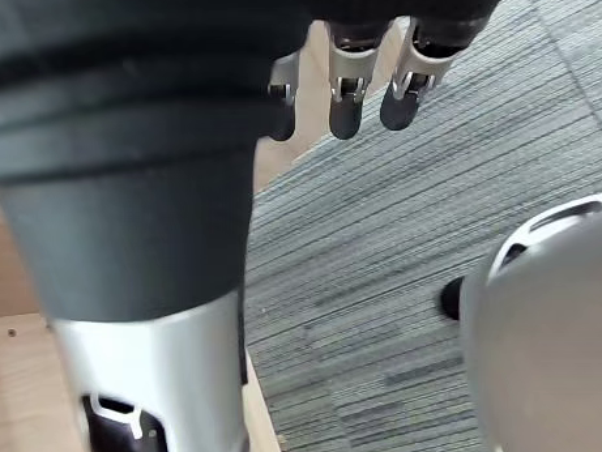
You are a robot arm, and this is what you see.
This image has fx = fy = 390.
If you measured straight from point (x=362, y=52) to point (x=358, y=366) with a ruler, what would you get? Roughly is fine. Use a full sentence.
The Euclidean distance from point (x=362, y=52) to point (x=358, y=366) measures 56 centimetres.
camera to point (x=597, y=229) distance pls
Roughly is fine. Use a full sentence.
Point (x=597, y=229) lies at roughly 16 centimetres from the camera.
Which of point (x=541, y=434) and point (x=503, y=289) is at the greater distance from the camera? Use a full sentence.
Between point (x=503, y=289) and point (x=541, y=434), the one that lies farther from the camera is point (x=503, y=289).
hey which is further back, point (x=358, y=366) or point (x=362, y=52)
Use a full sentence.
In terms of distance to the camera, between point (x=358, y=366) and point (x=362, y=52) the larger belongs to point (x=358, y=366).
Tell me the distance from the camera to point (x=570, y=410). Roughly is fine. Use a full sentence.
The distance between the camera and point (x=570, y=410) comes out to 13 centimetres.
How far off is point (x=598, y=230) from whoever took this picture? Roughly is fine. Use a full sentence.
The camera is separated from point (x=598, y=230) by 15 centimetres.
